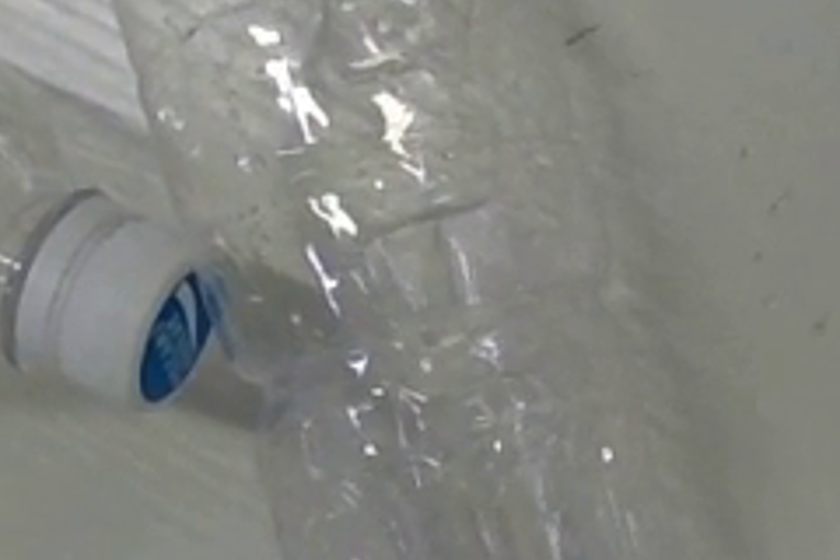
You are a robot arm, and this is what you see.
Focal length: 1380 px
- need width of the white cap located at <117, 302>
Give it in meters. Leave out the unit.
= 0.030
